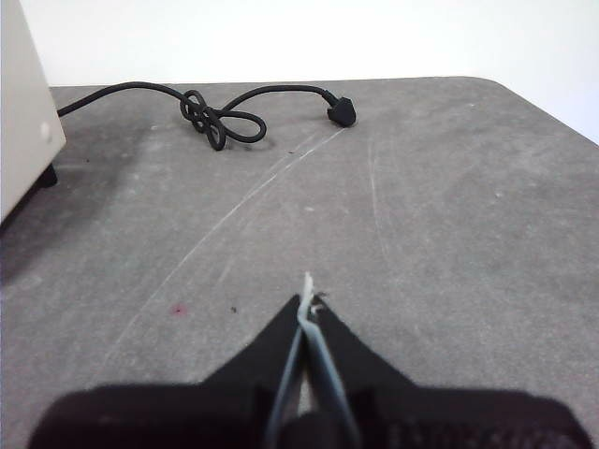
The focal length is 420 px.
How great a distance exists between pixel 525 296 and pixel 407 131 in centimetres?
29.9

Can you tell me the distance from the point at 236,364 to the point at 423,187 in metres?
0.365

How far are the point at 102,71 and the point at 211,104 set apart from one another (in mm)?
210

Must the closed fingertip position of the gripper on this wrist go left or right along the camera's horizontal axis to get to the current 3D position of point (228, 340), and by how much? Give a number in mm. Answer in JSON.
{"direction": "left", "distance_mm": 48}

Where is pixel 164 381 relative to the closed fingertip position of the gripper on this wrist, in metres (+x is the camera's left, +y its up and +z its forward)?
(0.080, -0.063, 0.104)

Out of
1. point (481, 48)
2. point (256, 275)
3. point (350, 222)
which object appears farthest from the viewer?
point (481, 48)

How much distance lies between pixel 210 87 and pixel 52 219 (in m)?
0.387

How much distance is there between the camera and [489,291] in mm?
300

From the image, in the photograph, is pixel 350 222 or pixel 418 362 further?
pixel 350 222

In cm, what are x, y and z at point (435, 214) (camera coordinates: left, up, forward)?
(-11.6, 0.8, 38.0)

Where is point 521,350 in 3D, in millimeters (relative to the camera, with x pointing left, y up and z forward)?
(-131, -78, 259)

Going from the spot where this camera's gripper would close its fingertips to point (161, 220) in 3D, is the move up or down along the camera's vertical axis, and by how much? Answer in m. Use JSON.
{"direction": "up", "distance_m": 0.029}

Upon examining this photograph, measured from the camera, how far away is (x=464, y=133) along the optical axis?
1.759 ft

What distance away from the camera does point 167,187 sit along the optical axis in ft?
1.365

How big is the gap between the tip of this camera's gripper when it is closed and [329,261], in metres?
0.192

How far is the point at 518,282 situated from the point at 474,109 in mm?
372

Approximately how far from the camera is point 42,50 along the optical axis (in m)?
0.652

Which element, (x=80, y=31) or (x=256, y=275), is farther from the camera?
(x=80, y=31)

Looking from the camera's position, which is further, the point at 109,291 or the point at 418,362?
the point at 109,291

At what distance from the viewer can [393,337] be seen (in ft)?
0.871

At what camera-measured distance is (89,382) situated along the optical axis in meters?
0.236

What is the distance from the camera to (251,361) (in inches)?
3.39

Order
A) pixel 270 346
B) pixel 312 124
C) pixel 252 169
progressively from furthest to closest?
pixel 312 124
pixel 252 169
pixel 270 346

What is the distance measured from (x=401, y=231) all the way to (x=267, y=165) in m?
0.175

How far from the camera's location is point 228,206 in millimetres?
389

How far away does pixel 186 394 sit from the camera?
0.055 m

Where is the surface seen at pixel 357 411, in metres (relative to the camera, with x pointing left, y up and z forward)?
(-0.008, -0.030, 0.067)
